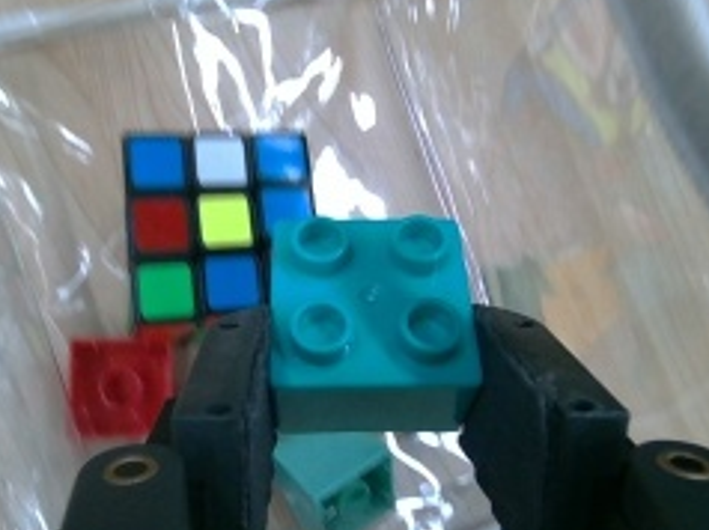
If a background remover erased everything farther away than the nearer of the cube puzzle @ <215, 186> and the teal brick @ <373, 334>, would the cube puzzle survive?
=> no
If depth keying removed only the more distant of the teal brick @ <373, 334> and the cube puzzle, would the cube puzzle disappear from the picture?
=> yes
If a pan meant to centre the cube puzzle went the right way but far too far, which edge of the view would the cube puzzle drift toward, right or left?
=> right
If a robot told to pick up whichever of the teal brick @ <373, 334> or the cube puzzle is on the left grabbed the wrong one, which did it grab?
=> the teal brick
